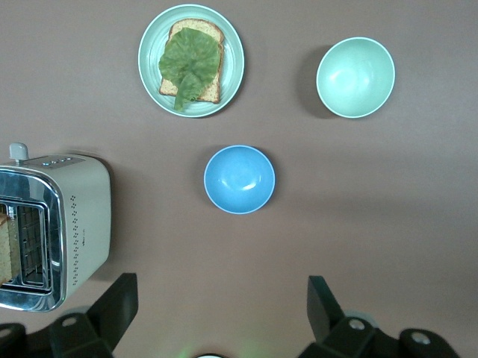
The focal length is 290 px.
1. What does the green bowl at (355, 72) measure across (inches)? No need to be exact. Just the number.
5
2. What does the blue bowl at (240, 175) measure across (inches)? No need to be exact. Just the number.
5
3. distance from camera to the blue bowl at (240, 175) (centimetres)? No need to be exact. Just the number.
60
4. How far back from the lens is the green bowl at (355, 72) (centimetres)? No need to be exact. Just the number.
54
